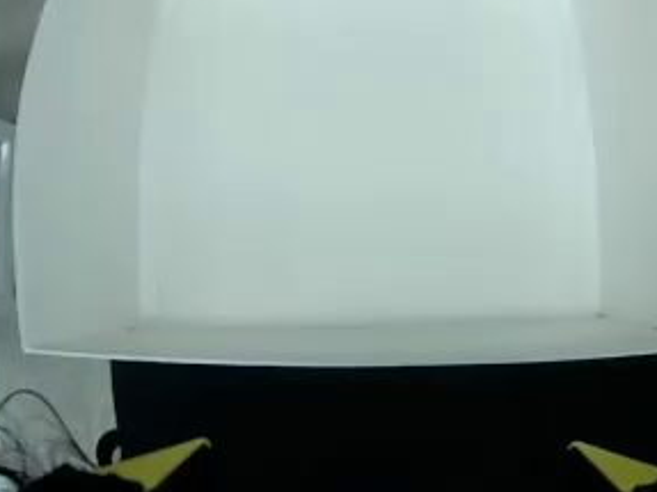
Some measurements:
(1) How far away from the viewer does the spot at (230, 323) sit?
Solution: About 14.1 inches.
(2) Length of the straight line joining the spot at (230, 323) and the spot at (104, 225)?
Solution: ~4.7 inches
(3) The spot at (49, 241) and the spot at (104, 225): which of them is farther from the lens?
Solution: The spot at (104, 225) is the farther one.
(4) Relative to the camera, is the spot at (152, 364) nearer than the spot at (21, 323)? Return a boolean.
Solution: False
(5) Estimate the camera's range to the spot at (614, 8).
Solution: 10.5 inches or so.
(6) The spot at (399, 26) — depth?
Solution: Maybe 13.9 inches.
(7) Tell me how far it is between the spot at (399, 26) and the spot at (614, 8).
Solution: Around 6.6 inches, point to point.
